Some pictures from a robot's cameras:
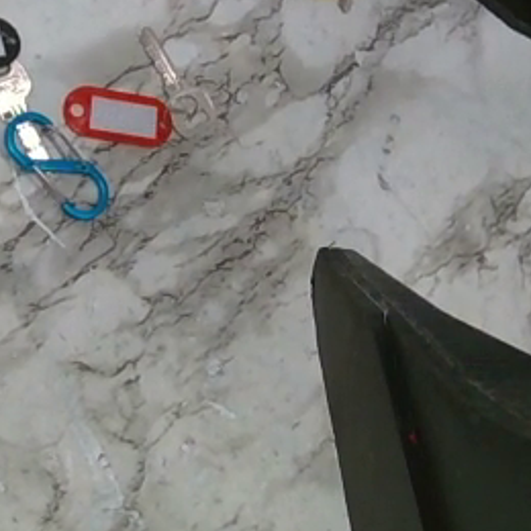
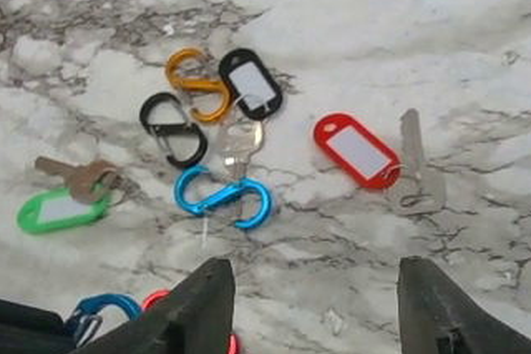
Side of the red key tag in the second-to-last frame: left.
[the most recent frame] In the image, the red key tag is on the right.
